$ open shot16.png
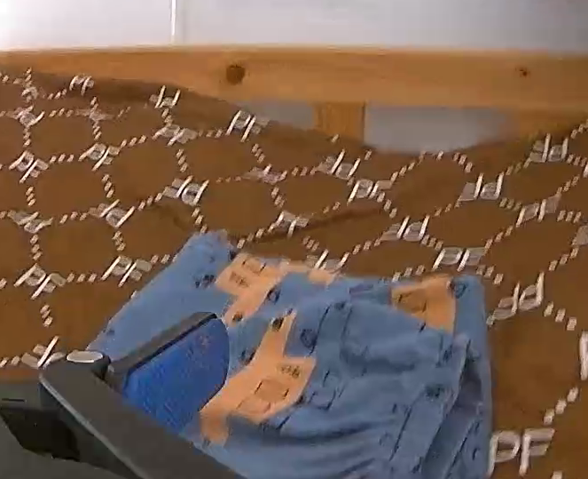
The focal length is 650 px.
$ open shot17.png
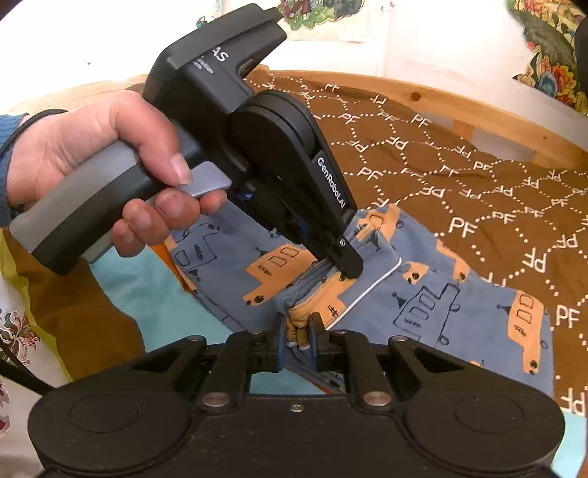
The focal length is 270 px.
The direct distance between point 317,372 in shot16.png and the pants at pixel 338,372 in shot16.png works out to one centimetre.
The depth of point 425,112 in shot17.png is forty-five centimetres.
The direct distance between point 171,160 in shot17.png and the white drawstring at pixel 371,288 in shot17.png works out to sixteen centimetres.
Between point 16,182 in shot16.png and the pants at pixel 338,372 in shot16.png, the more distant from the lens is point 16,182 in shot16.png.
